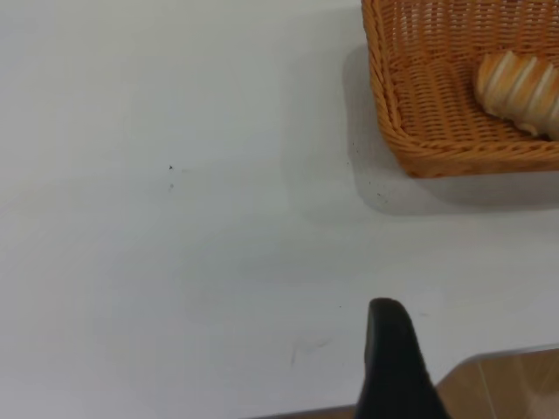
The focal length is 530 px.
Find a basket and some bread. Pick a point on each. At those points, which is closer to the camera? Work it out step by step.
Basket: at (428, 45), depth ≈ 54.4 cm
Bread: at (515, 87), depth ≈ 47.2 cm
Compare the depths: 47.2 < 54.4
Closer to the camera: bread
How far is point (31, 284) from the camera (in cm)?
46.5
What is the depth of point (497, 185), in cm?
49.6
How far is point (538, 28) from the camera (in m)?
0.539
